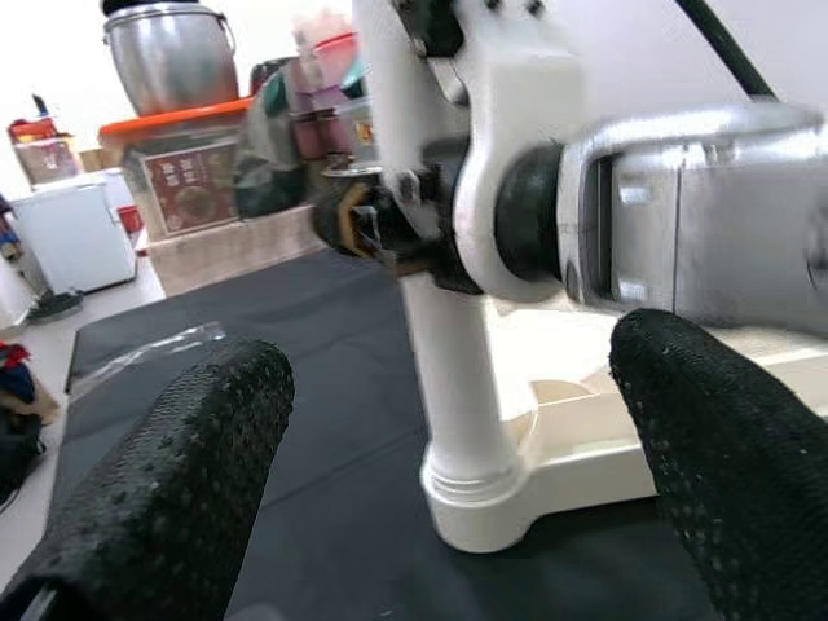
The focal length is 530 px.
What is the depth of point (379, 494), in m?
0.309
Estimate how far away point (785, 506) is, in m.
0.061
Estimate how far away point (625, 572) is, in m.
0.238
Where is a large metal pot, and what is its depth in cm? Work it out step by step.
Location: (171, 48)
Edges: (115, 65), (234, 45)
Apparent size = sqrt((234 - 115)**2 + (65 - 45)**2) = 121 px
True size ~ 26.6 cm
Depth = focal length * true size / apparent size = 530 * 26.6 / 121 = 116.5 cm
